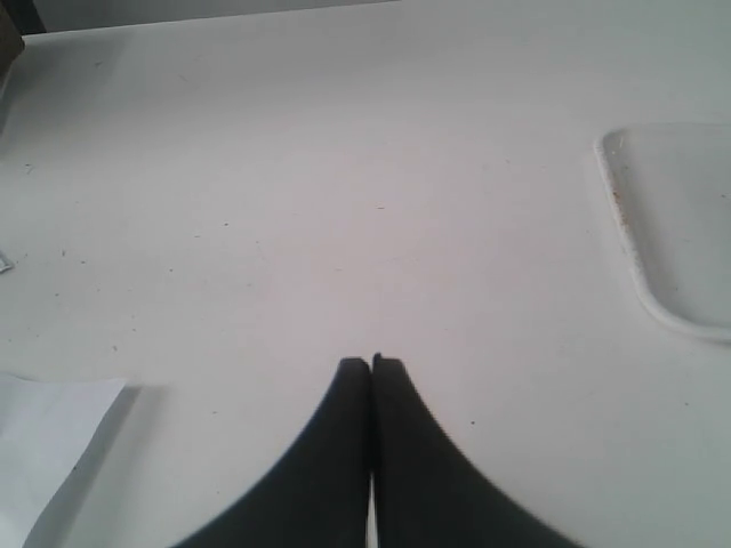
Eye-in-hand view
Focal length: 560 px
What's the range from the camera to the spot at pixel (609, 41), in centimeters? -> around 53.8 cm
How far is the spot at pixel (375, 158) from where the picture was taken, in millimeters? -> around 421 mm
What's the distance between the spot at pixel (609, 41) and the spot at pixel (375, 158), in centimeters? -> around 28.3 cm
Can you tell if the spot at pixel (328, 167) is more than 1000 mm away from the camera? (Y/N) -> N
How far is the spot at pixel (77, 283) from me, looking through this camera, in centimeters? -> around 34.0 cm
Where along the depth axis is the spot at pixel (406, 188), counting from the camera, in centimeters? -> around 38.9 cm
